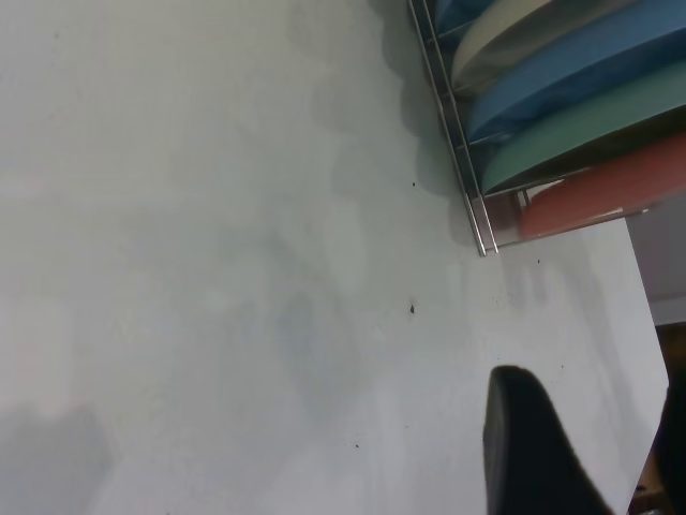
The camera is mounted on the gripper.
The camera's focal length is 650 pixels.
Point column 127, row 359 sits 215 millimetres from the camera.
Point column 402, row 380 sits 336 millimetres from the camera.
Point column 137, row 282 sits 224 millimetres from the camera.
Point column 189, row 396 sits 232 millimetres from the camera.
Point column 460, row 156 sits 428 millimetres from the camera.
